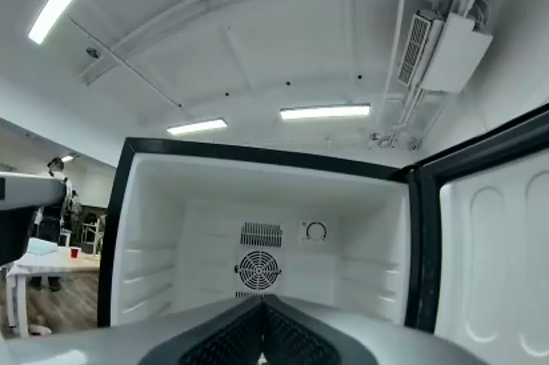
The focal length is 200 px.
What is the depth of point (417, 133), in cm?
326.4
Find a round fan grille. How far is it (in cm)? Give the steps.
Location: (259, 271)
Edge pixels: (244, 284), (273, 256)
Apparent size = √((273 - 244)² + (284 - 256)²) = 40 px
True size ≈ 8.6 cm
Depth = focal length × true size / apparent size = 200 × 8.6 / 40 = 43.0 cm
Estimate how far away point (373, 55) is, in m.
2.14
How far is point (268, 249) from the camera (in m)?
0.42
